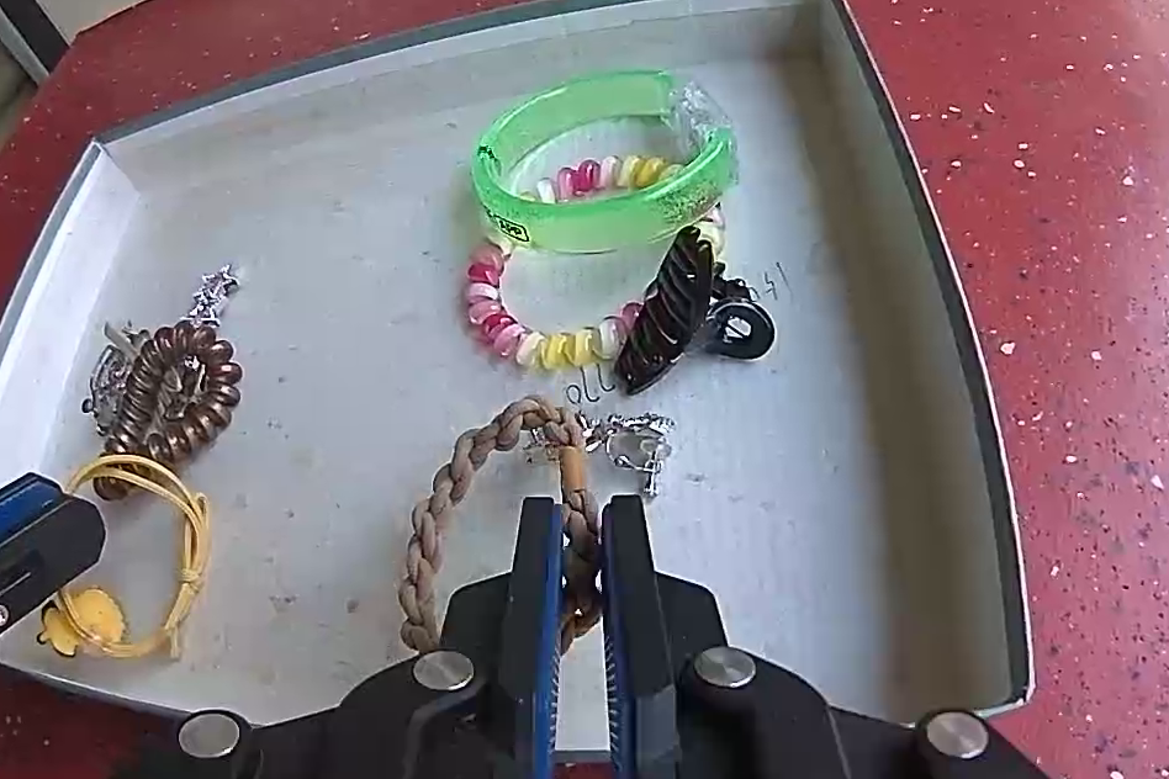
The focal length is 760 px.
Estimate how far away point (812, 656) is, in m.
0.14
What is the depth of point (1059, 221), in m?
0.18
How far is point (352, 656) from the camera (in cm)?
16.2
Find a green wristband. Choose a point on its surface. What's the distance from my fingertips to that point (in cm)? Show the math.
Where the fingertips would meet: pixel (579, 540), depth ≈ 12.9 cm
Green wristband: pixel (611, 221), depth ≈ 18.4 cm
Forward = object depth - fingertip depth = 18.4 - 12.9 = 5.5 cm
Right of the fingertips ≈ 0.8 cm
Down from the fingertips ≈ -6.3 cm
Straight-line distance = sqrt(forward^2 + right^2 + down^2) = sqrt(5.5^2 + 0.8^2 + (-6.3)^2) = 8.4 cm
